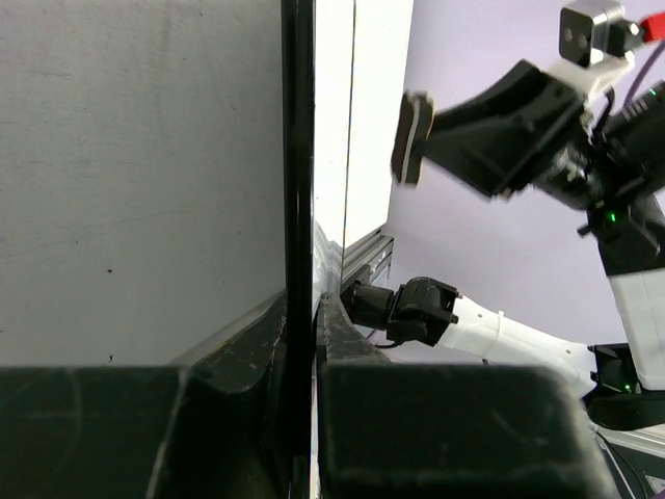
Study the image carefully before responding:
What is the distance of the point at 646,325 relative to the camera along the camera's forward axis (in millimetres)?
427

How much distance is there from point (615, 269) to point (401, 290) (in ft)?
0.877

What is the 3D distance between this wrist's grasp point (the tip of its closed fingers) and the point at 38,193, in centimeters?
11.2

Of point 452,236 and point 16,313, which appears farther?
point 452,236

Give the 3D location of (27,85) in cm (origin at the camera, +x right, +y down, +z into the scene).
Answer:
(-10.6, -6.0, 14.4)

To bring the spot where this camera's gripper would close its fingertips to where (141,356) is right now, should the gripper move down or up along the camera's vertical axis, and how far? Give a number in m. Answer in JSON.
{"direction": "down", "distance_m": 0.040}

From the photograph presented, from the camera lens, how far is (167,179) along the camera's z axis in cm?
21.8

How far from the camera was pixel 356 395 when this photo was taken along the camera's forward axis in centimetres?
3.3

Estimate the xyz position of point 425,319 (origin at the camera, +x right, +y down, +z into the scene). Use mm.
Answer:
(134, 88, 542)

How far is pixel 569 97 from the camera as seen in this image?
11.69 inches

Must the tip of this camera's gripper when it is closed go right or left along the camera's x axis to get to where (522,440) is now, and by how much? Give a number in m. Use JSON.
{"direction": "right", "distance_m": 0.020}

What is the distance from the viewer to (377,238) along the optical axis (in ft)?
2.585

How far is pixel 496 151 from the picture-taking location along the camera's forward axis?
31.9 cm

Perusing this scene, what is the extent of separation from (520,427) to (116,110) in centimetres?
20.0

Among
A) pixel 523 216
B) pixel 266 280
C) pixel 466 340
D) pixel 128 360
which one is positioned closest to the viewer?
pixel 128 360

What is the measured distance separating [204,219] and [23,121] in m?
0.117

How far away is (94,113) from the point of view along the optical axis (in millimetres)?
171

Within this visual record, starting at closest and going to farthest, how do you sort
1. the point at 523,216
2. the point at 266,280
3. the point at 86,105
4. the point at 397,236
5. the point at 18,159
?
1. the point at 18,159
2. the point at 86,105
3. the point at 266,280
4. the point at 523,216
5. the point at 397,236

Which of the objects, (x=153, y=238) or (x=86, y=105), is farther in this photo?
(x=153, y=238)

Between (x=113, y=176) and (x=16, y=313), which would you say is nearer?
(x=16, y=313)

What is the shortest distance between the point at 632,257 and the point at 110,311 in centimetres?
43.9

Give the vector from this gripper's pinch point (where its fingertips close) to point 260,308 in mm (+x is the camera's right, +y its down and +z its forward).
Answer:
(-50, 30, 201)

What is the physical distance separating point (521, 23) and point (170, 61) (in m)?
0.704

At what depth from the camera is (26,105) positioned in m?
0.145

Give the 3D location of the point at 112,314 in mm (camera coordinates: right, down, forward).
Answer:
(-104, 30, 200)

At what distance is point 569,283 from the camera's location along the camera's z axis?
2.489 ft

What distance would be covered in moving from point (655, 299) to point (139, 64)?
0.494 m
